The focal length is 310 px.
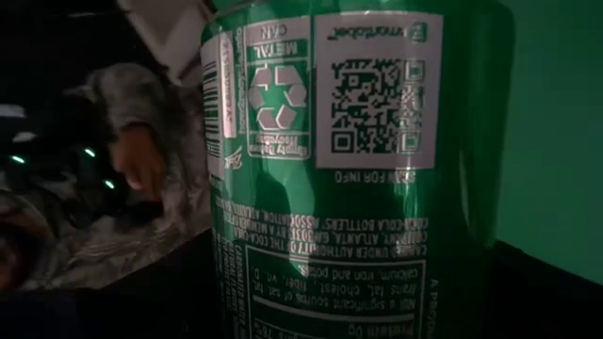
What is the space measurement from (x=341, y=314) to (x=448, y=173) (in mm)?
37

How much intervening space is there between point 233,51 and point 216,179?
3.0cm

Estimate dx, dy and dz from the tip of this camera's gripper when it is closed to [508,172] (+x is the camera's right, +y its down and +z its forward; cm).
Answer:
(18.5, -1.8, 18.3)

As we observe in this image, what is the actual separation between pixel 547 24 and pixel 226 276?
0.284m

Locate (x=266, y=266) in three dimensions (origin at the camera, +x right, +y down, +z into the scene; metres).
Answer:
(-0.009, 0.021, 0.068)

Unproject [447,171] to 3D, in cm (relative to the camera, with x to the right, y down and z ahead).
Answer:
(3.0, 0.0, 6.4)

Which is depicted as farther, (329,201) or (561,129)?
(561,129)

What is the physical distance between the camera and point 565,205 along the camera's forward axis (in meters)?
0.273

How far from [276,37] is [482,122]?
1.82 inches

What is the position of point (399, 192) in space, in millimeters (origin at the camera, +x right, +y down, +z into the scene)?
(20, 4, 63)

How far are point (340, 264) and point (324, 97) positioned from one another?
3.5 cm

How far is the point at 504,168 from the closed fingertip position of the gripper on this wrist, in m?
0.260

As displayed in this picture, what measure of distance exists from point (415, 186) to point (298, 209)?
25 mm

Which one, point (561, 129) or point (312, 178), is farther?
point (561, 129)

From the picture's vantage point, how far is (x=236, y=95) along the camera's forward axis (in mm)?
67

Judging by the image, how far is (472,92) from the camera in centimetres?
6.2

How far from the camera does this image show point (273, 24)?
0.202ft

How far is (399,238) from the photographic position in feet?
0.210

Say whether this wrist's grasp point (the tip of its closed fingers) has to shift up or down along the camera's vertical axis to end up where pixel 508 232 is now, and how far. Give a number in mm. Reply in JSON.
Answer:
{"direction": "down", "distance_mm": 44}

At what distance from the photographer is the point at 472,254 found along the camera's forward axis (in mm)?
68

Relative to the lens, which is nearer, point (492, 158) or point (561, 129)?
point (492, 158)

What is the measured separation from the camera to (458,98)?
0.202ft

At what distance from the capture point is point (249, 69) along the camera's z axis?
6.5cm

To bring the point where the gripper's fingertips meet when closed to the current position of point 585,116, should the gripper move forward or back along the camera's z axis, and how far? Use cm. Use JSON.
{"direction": "forward", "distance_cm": 12.6}

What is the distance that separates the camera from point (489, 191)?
2.67 inches
